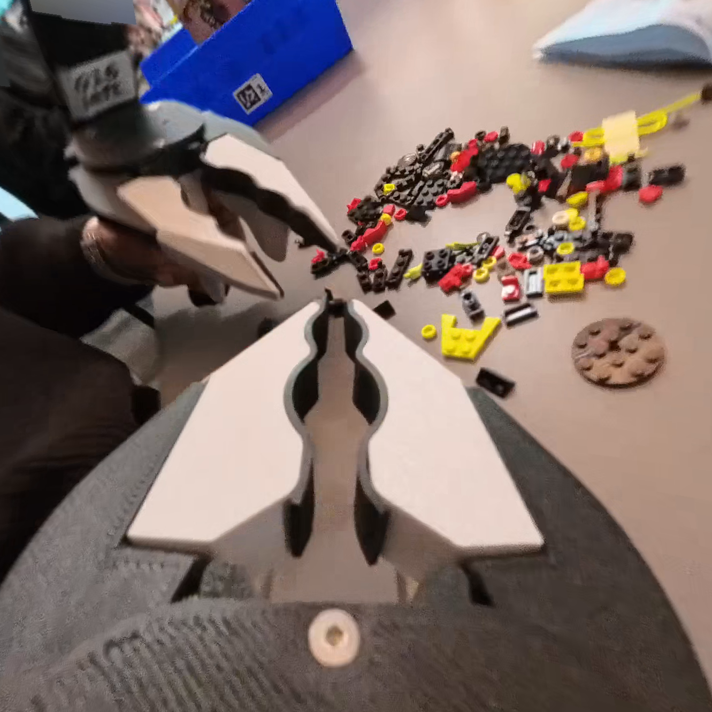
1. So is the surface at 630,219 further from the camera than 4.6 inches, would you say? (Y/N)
Y.
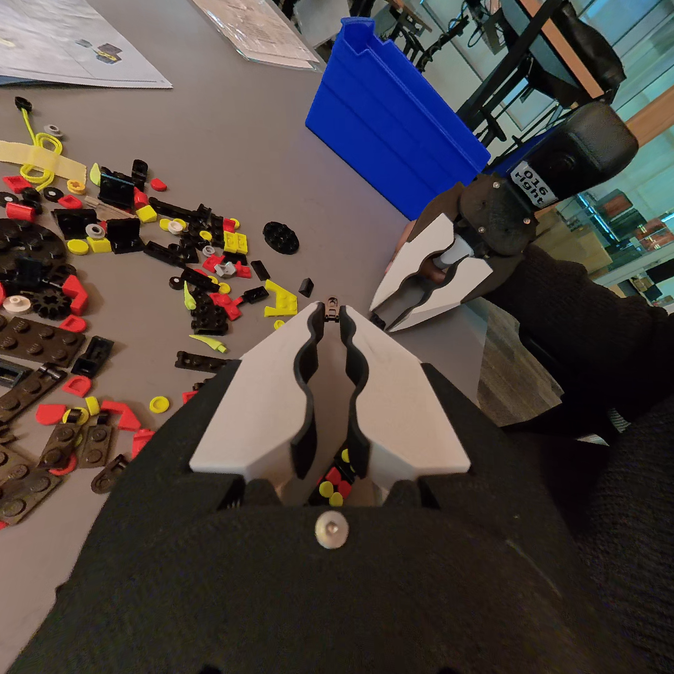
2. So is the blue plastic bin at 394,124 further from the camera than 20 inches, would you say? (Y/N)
N.
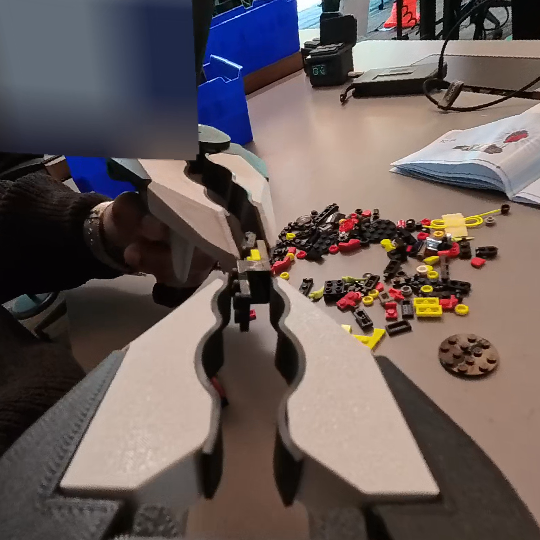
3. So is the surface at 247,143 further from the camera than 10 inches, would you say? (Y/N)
Y.
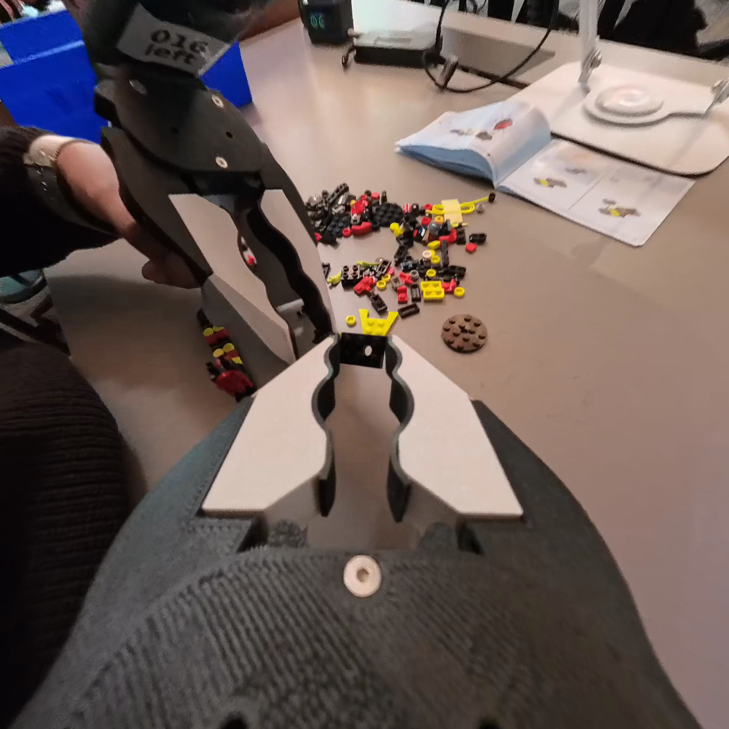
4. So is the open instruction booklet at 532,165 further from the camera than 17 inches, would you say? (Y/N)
N.
